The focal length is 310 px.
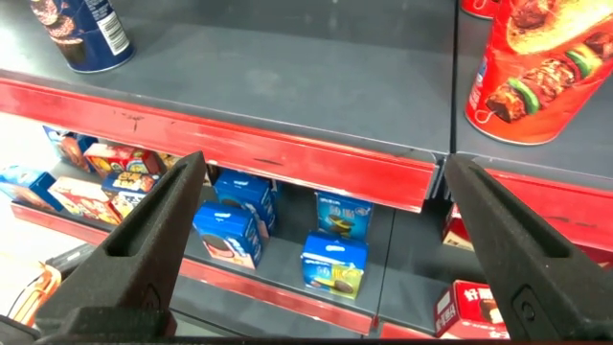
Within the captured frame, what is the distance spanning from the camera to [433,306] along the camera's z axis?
1.873 ft

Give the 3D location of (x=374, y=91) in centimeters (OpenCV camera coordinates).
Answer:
(6.2, -7.2, 28.2)

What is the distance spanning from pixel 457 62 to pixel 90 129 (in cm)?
37.6

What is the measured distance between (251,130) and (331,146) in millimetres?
70

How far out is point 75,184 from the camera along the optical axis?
707 mm

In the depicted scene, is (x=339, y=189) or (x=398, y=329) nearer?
(x=339, y=189)

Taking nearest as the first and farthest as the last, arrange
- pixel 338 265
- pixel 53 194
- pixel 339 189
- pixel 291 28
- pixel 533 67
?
pixel 533 67
pixel 339 189
pixel 291 28
pixel 338 265
pixel 53 194

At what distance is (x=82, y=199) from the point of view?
70.2 cm

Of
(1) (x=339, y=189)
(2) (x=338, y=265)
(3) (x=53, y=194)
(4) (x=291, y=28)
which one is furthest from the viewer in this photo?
(3) (x=53, y=194)

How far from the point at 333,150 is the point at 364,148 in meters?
0.025

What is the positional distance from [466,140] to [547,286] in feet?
0.611

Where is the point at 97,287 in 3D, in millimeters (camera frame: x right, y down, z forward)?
(-45, 25, 67)

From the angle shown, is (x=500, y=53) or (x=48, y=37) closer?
(x=500, y=53)

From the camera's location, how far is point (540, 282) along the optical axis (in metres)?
0.073

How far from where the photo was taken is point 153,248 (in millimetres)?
78

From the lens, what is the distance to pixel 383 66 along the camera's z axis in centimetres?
30.4

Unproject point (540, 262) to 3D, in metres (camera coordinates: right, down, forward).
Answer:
(0.057, 0.022, 0.075)

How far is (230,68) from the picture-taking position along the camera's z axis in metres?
0.319

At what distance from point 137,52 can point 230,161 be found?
182 mm

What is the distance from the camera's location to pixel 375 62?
0.309 meters

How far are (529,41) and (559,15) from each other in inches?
0.72

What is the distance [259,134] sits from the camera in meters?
0.265

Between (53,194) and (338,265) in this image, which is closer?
(338,265)
